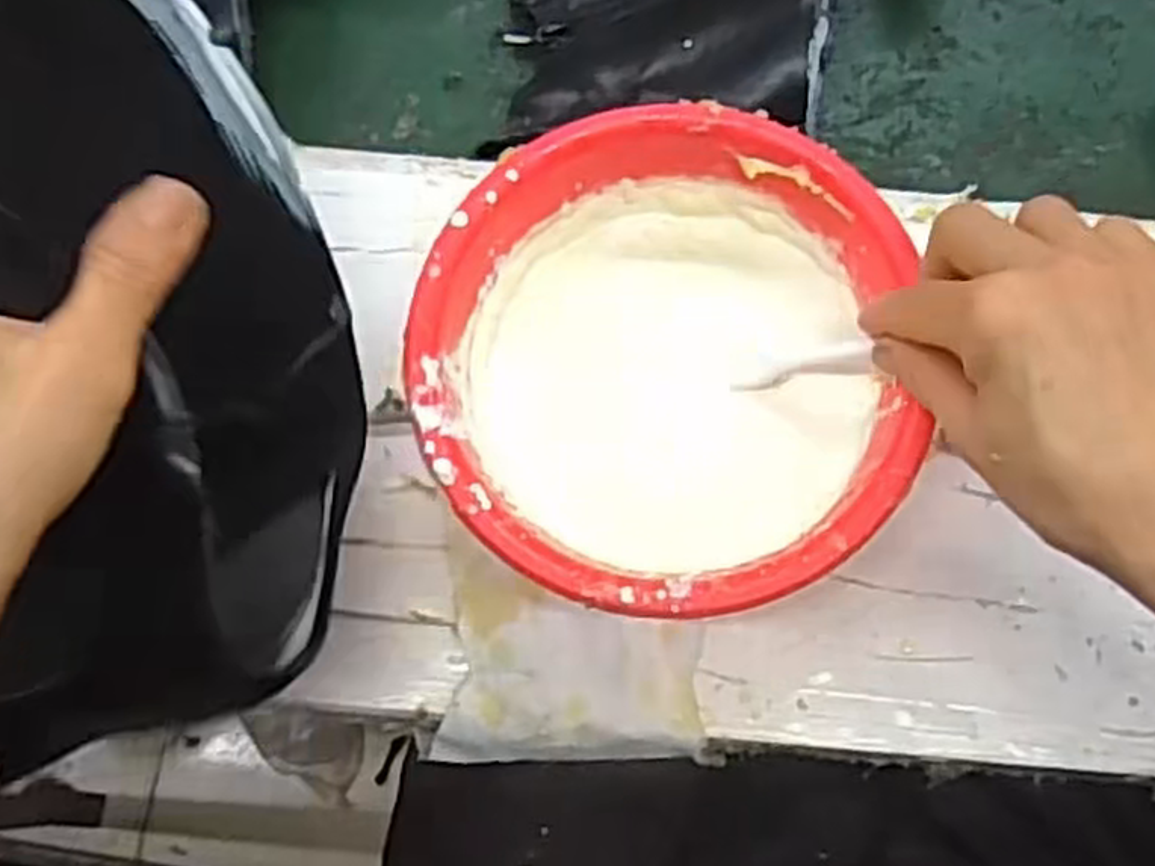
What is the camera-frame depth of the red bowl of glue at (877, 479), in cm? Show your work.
Edge pixels: (406, 406), (925, 409)
True size parallel to the image plane ≈ 20.7 cm
Size in the image = √((925 − 406)² + (409 − 406)²) = 519 px
Focal length ≈ 1100 px
Depth = focal length × true size / size in the image = 1100 × 20.7 / 519 = 43.9 cm
